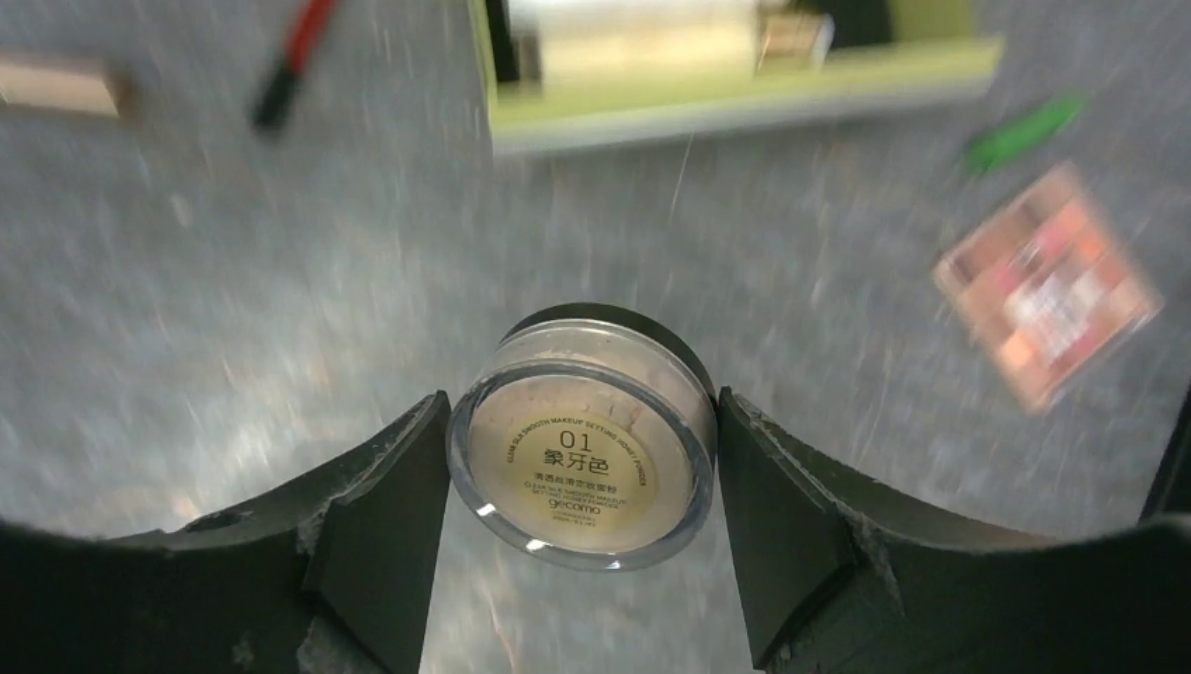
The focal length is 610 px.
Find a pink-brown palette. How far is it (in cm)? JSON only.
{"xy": [1044, 287], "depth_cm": 35.3}
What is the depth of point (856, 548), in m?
0.070
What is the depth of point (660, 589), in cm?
31.9
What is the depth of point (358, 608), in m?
0.084
